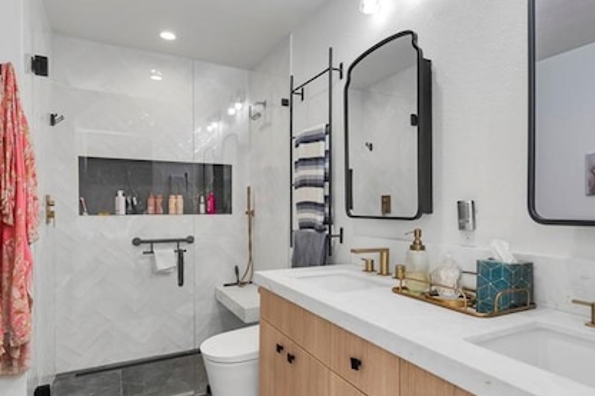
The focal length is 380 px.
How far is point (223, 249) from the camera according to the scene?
3361 millimetres

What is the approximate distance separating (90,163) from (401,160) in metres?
2.42

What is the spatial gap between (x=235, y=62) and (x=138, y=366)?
257 cm

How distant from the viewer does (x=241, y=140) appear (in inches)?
137

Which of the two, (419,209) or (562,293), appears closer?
(562,293)

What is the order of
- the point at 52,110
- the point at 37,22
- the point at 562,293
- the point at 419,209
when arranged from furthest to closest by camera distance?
1. the point at 52,110
2. the point at 37,22
3. the point at 419,209
4. the point at 562,293

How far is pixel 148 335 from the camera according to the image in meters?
3.07

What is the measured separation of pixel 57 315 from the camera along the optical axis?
278cm

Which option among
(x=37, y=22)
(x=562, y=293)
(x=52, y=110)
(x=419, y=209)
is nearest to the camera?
(x=562, y=293)

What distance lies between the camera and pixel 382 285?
1571mm

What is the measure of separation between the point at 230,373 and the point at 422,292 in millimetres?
1106

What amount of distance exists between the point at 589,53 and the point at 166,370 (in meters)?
3.07

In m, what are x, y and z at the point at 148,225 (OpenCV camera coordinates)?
(-1.19, 0.22, 3.11)

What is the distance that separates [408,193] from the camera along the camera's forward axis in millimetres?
1648

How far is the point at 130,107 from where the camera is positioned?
3071mm

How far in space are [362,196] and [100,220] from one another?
2077 mm

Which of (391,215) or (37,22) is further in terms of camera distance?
(37,22)

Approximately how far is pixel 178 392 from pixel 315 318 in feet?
5.65

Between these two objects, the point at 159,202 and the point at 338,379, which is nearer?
the point at 338,379

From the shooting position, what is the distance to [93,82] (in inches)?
117

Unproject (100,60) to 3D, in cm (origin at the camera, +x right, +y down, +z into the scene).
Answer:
(-148, -104, 299)

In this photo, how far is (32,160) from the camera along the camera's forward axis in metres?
1.94

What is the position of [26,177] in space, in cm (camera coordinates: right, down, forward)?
(-128, -9, 188)
